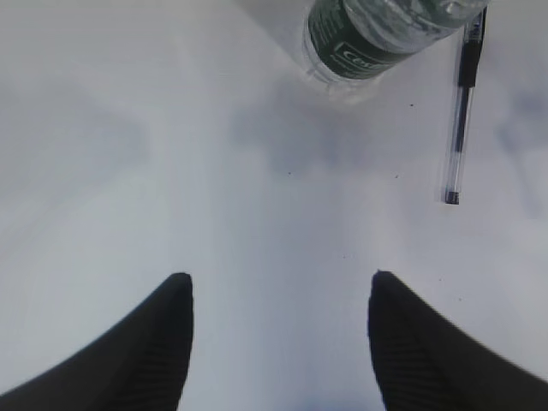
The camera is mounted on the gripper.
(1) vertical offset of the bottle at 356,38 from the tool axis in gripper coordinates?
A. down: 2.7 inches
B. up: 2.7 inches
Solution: B
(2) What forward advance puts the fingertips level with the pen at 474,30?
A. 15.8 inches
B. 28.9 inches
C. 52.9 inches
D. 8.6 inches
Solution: D
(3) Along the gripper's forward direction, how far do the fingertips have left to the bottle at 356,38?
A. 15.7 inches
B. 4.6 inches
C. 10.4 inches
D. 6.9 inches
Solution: B
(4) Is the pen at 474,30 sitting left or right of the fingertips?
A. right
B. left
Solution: A
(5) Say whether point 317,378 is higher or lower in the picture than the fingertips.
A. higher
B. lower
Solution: B
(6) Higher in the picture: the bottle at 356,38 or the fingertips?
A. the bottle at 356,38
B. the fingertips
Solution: A
